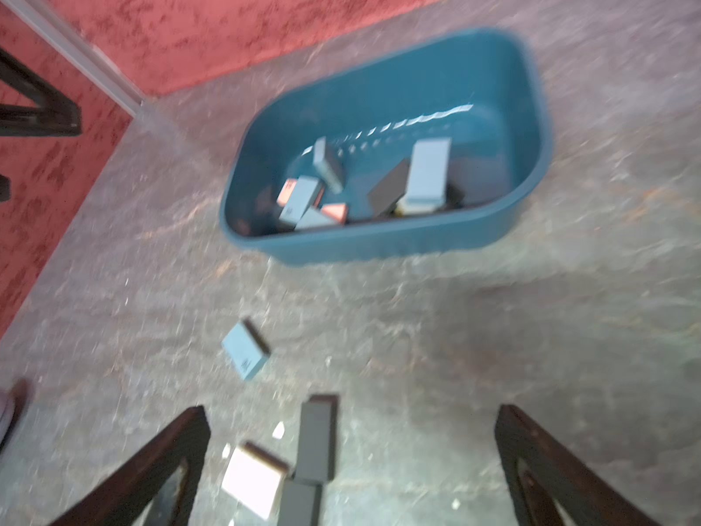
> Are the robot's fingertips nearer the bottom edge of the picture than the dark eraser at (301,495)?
no
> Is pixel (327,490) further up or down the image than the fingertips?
down
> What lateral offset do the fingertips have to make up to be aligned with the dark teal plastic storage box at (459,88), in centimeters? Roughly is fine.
right: 9
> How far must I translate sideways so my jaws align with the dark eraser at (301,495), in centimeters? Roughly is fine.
left: 3
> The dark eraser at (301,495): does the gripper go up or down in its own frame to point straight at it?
down
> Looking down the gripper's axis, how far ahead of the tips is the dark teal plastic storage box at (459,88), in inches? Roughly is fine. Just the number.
9
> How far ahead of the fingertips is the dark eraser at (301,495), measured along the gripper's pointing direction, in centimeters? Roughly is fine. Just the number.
4
